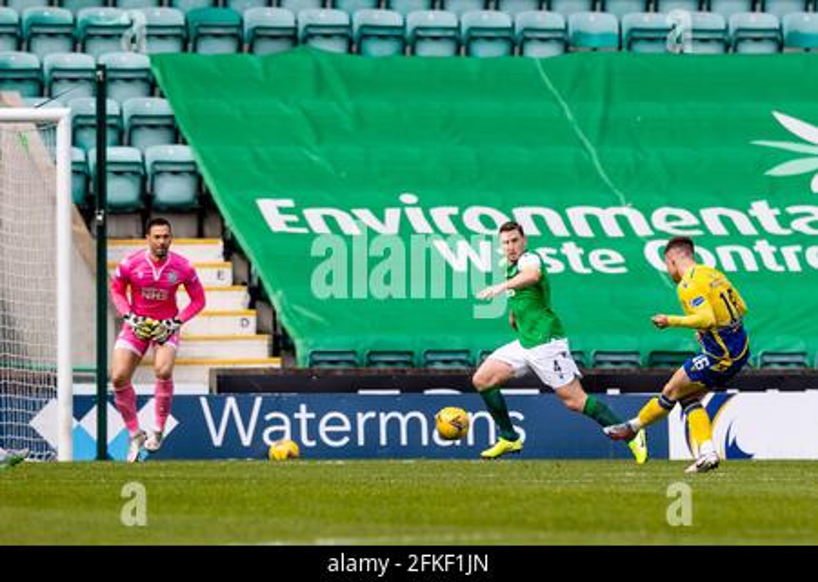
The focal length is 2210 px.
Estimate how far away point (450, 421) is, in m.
18.781
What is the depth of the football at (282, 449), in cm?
1957.8
